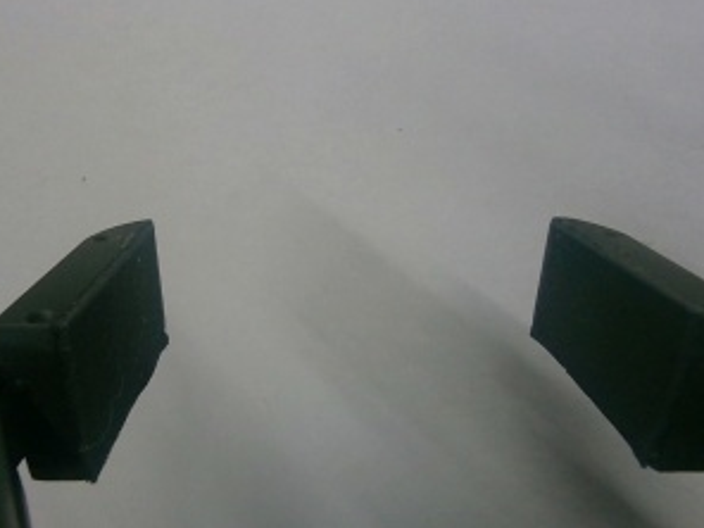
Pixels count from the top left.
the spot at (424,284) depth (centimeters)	13.4
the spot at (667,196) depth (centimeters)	13.0
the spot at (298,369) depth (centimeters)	13.1
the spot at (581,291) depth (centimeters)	9.1
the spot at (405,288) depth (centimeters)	13.5
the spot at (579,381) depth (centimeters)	9.3
